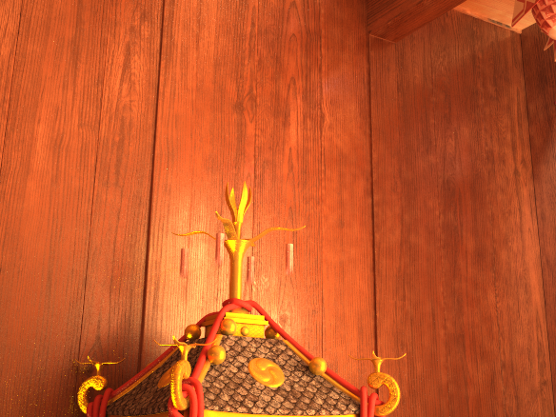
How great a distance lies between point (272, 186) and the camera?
2.68 m

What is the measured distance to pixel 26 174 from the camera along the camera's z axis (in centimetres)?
227

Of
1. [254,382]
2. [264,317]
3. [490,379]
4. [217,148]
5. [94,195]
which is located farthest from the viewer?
[490,379]

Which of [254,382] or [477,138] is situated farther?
[477,138]

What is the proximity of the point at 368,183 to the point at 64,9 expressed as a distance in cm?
115

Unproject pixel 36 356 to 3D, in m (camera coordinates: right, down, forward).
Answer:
(-0.61, 0.37, 2.19)

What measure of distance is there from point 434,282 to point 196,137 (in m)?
1.00

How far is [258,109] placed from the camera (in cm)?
272

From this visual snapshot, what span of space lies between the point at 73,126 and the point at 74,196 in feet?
0.67

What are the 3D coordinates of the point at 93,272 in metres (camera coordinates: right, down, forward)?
(-0.50, 0.17, 2.31)

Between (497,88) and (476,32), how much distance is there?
242mm

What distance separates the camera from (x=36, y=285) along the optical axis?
2225 mm

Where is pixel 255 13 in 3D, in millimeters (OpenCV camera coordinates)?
(-76, -656, 2800)

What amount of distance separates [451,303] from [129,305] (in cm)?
120

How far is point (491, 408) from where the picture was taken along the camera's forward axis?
295 centimetres

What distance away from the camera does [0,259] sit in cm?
219

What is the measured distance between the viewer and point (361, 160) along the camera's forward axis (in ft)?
9.51

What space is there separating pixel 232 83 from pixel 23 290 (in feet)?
3.06

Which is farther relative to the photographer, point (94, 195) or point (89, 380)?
point (94, 195)

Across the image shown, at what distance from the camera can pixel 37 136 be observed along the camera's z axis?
231 centimetres

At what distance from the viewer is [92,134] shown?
2.40 metres

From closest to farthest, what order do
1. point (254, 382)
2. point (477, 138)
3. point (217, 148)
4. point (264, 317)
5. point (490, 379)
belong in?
point (254, 382) < point (264, 317) < point (217, 148) < point (490, 379) < point (477, 138)
